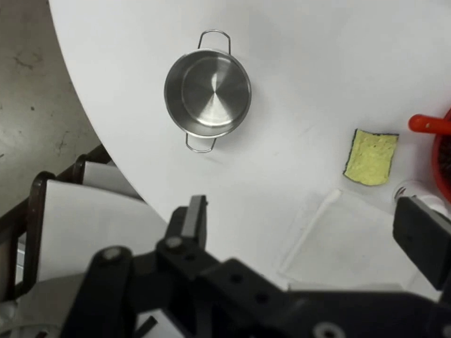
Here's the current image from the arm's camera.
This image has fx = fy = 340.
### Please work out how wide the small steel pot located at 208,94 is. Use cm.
10.5cm

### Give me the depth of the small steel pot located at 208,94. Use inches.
17.2in

